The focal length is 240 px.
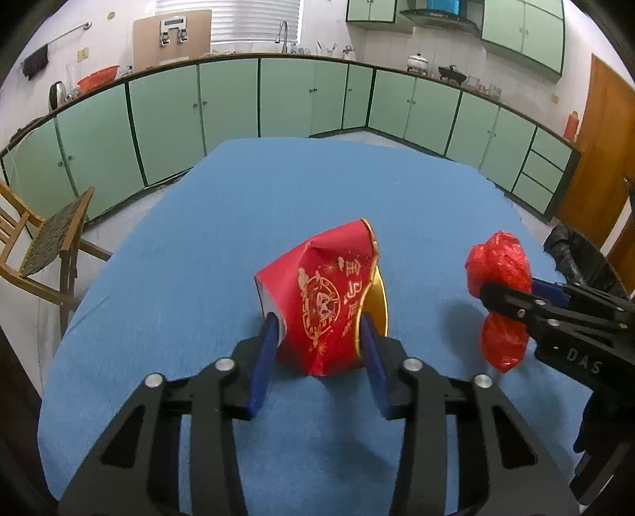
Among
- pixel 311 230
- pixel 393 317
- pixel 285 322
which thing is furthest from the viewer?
pixel 311 230

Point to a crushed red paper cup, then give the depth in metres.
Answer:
(326,293), 0.123 metres

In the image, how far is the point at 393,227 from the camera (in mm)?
252

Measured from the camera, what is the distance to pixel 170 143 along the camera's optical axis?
1142 mm

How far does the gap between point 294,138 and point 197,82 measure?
118.7 cm

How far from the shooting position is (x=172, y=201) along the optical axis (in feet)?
0.875

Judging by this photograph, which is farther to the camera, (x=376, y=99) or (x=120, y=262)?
(x=376, y=99)

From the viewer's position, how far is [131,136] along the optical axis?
92.0cm

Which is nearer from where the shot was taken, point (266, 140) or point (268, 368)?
point (268, 368)

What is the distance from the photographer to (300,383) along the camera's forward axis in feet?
0.441

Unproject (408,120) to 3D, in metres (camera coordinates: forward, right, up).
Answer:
(2.005, 0.866, 1.376)

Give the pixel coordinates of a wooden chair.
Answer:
[43,242]

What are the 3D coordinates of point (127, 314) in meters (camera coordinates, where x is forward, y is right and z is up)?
(0.151, -0.158, -0.044)

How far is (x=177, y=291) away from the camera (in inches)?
6.81

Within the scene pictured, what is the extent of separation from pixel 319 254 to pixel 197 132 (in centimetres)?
156.1

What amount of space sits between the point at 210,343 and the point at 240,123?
1.675 meters

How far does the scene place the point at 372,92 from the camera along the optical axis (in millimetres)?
2080

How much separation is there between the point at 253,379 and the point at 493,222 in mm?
361

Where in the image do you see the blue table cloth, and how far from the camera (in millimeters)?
(277,198), 276 millimeters

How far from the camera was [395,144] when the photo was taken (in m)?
2.143
